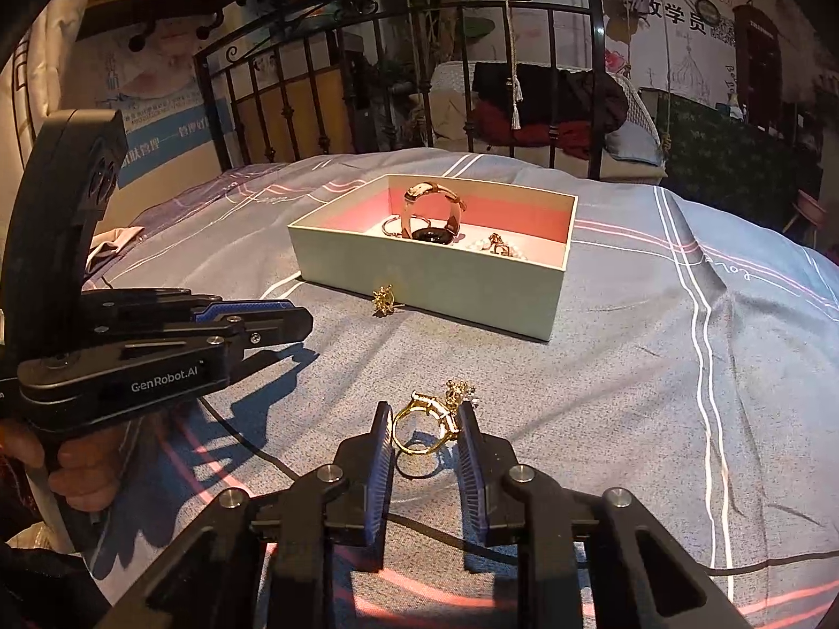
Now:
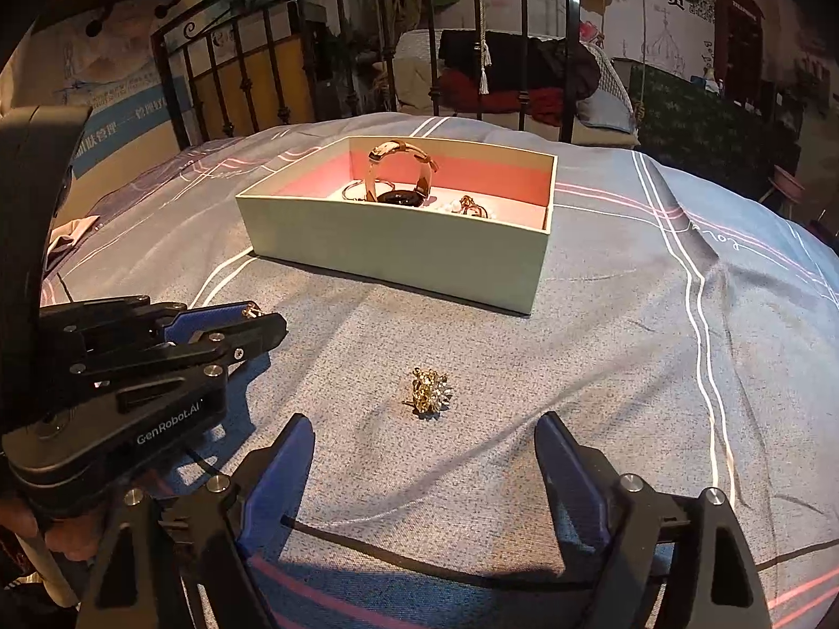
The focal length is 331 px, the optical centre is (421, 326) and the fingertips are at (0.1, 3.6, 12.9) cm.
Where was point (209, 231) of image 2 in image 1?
[258, 253]
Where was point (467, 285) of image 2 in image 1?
[494, 315]
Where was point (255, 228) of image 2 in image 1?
[303, 255]
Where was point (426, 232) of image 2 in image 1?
[457, 268]
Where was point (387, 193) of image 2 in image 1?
[421, 230]
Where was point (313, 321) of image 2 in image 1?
[361, 338]
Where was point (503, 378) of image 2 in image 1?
[522, 392]
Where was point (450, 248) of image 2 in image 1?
[479, 283]
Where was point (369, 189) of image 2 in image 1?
[404, 226]
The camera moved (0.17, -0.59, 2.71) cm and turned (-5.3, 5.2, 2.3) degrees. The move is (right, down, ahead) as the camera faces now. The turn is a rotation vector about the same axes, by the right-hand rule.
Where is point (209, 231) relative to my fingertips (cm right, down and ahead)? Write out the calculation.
In image 1: (258, 253)
Lens distortion: too large to triangulate
Estimated depth ≈ 24.8 cm
Right of the camera ≈ -19.5 cm
Down from the camera ≈ -8.7 cm
From the fingertips = (right, down, depth) - fingertips = (-19.5, -8.7, 24.8) - (0.1, 3.6, 12.9) = (-19.6, -12.3, 11.9) cm
Between the fingers? no
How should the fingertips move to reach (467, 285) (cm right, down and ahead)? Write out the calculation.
In image 1: (494, 315)
Lens distortion: small
Without the rotation = (494, 315) rotated by (5.3, -5.2, -2.3) degrees = (462, 282)
Disparity in x = 462 - 467 = -5 px, too small to triangulate
Estimated depth ≈ 16.6 cm
Right of the camera = (x - centre x) × depth / focal length = (467 - 421) × 16.6 / 331 = 2.3 cm
Down from the camera = (y - centre y) × depth / focal length = (285 - 326) × 16.6 / 331 = -2.1 cm
From the fingertips = (right, down, depth) - fingertips = (2.3, -2.1, 16.6) - (0.1, 3.6, 12.9) = (2.2, -5.7, 3.7) cm
Between the fingers? no
